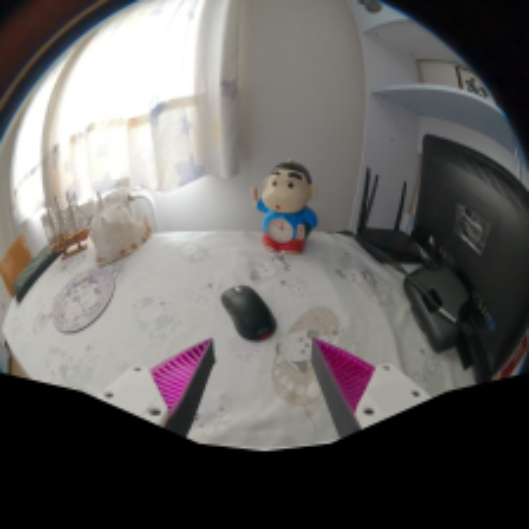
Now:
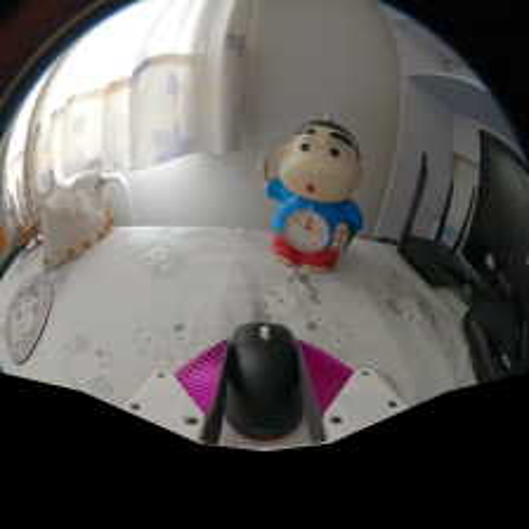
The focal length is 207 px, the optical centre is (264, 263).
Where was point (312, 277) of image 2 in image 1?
[287, 257]
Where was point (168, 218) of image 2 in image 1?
[187, 225]
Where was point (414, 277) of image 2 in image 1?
[365, 256]
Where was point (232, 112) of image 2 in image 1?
[231, 147]
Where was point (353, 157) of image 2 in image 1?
[303, 184]
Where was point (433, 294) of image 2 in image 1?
[380, 267]
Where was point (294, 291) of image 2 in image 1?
[274, 265]
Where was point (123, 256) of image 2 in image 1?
[167, 251]
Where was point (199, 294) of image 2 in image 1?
[220, 268]
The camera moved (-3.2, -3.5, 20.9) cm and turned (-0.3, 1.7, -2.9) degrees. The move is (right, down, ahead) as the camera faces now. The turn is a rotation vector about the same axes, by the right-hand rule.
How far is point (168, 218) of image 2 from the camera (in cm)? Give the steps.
In image 1: (187, 225)
Lens distortion: too large to triangulate
Depth by eye ≈ 66.6 cm
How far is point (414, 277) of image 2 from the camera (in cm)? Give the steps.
In image 1: (365, 256)
Lens distortion: too large to triangulate
Depth by eye ≈ 33.0 cm
